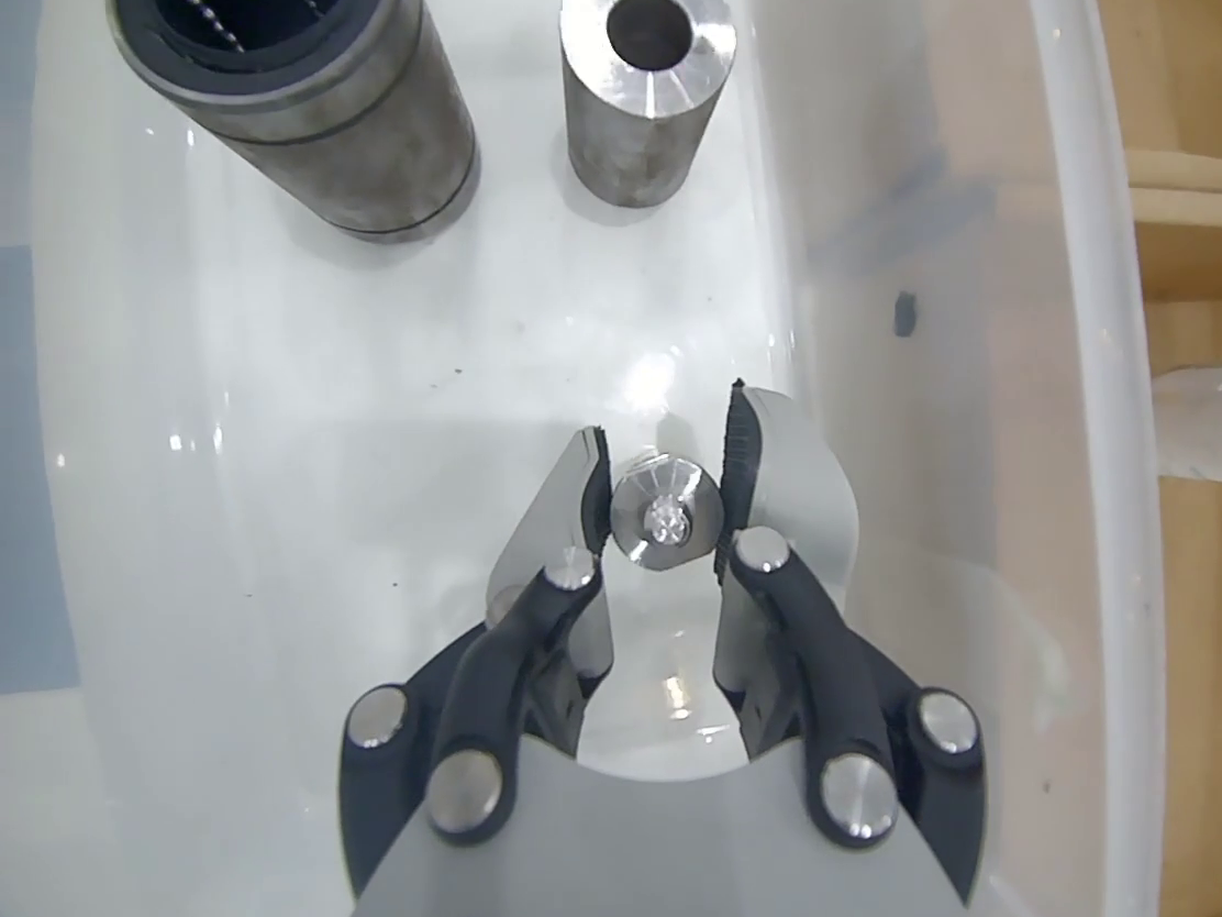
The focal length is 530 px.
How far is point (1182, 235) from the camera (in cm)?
11.8
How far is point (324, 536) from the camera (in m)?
0.150
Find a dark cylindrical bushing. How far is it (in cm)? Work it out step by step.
Location: (266, 2)
Edge pixels: (174, 103), (425, 8)
Span in the image = √((425 − 174)² + (103 − 8)²) = 268 px
Physical span ≈ 4.5 cm
Distance = focal length × physical span ÷ span in the image = 530 × 4.5 ÷ 268 = 8.9 cm
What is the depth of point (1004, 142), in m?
0.084
